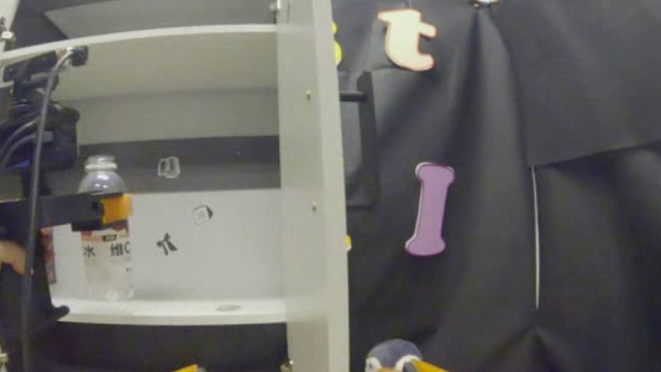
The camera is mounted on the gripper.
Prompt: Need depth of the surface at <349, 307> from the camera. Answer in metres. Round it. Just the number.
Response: 1.07

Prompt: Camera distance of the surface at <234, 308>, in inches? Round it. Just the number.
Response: 22

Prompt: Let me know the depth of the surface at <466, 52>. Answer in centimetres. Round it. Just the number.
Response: 120

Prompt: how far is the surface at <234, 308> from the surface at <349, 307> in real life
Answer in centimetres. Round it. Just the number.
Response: 58

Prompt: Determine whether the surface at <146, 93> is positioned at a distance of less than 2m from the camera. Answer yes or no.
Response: Yes.

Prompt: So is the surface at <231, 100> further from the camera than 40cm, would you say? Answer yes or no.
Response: Yes.

